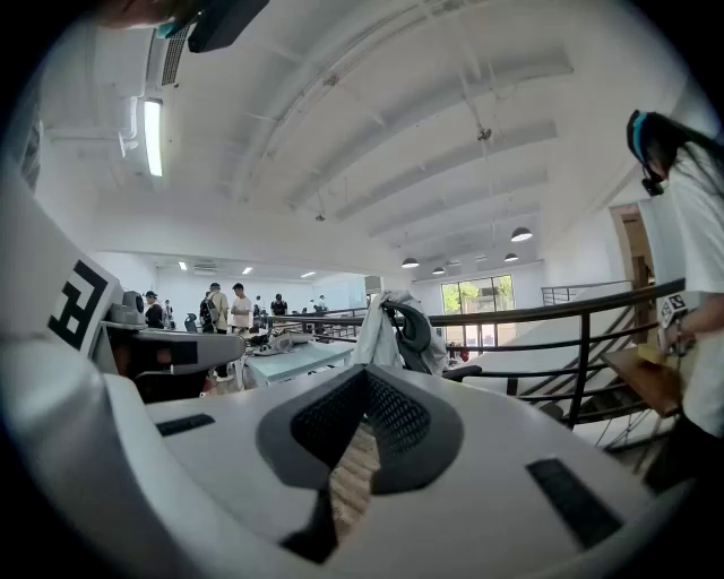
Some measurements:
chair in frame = Y
